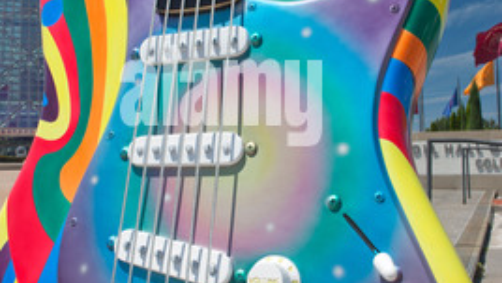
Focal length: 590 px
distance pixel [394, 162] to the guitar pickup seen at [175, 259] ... 0.49 meters.
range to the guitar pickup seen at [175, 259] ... 1.24 meters.
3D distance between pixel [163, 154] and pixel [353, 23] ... 0.50 meters.
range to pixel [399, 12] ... 1.21 meters.
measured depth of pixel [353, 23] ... 1.24 meters.
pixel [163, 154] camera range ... 1.33 meters.
